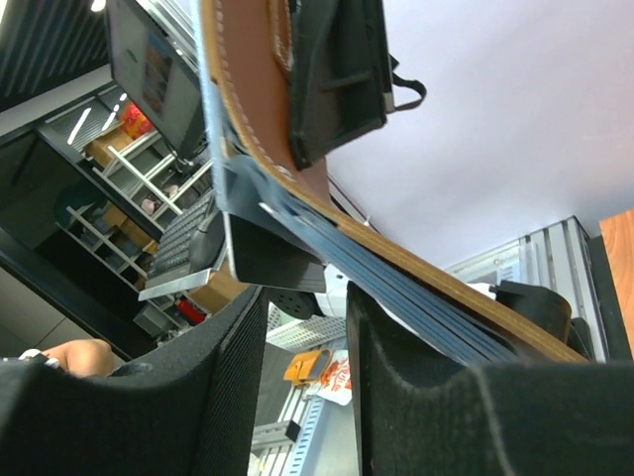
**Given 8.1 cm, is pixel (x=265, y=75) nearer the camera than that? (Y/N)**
N

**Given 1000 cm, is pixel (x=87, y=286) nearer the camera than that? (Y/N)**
Y

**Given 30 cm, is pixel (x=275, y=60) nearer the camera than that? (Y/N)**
Y

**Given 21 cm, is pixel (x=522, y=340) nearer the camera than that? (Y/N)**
Y

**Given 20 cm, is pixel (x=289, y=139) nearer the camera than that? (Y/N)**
Y

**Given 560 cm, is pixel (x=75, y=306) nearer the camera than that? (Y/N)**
Y

